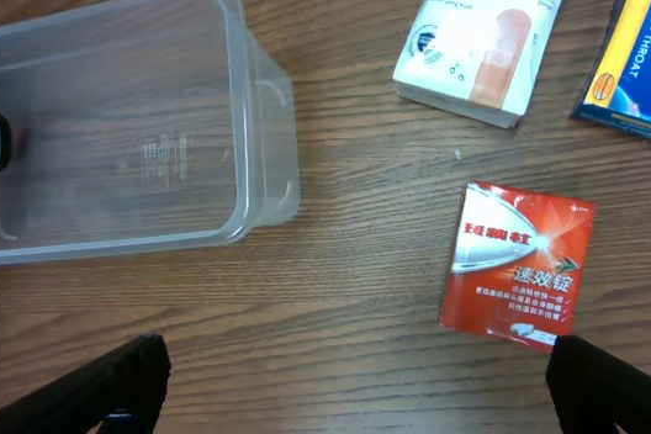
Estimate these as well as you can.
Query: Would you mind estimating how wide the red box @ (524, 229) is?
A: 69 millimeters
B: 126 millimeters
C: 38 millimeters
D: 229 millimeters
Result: A: 69 millimeters
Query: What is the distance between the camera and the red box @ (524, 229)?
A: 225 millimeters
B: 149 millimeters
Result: A: 225 millimeters
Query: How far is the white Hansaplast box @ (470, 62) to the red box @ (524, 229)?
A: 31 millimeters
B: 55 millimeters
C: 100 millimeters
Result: C: 100 millimeters
